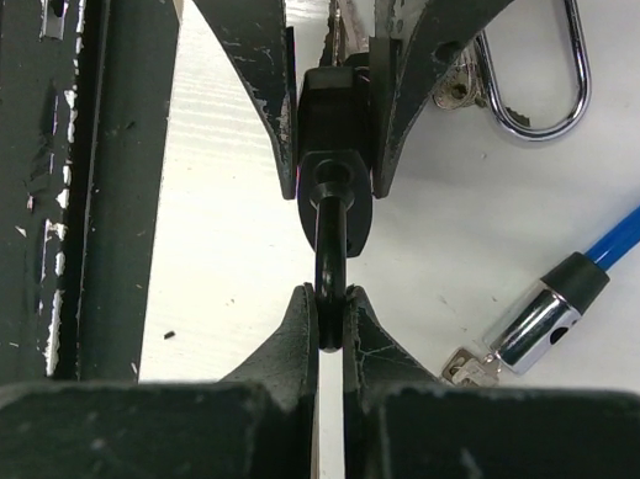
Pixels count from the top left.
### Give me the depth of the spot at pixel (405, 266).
23 centimetres.

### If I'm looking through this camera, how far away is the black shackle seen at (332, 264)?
13 centimetres.

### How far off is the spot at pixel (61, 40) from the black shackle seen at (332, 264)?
19 centimetres.

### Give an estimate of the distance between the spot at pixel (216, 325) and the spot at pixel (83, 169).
11 centimetres.

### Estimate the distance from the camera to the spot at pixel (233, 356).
25 centimetres.

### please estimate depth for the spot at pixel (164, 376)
26 centimetres.

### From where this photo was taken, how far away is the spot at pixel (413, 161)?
23 centimetres.

